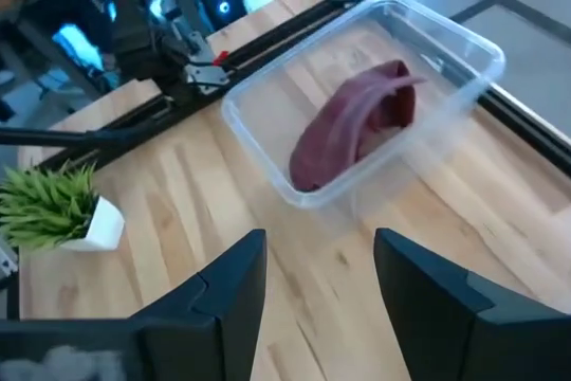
Checking: how far is the maroon hat @ 354,114 from my camera right now? Use a full sentence. Answer: From where the picture was taken, the maroon hat @ 354,114 is about 0.405 metres away.
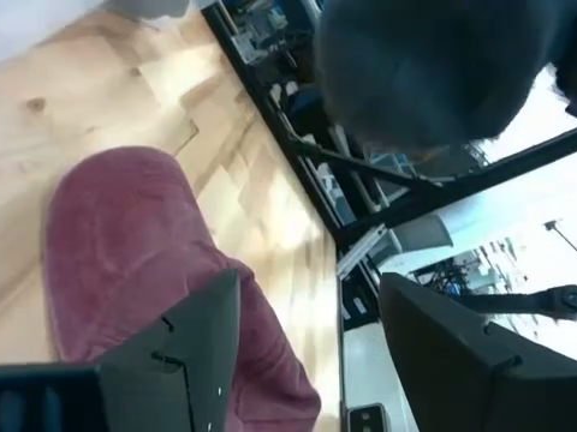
Checking: how far is the maroon hat @ 132,264 from my camera right now? Use a full sentence. Answer: From where the picture was taken, the maroon hat @ 132,264 is about 0.247 metres away.
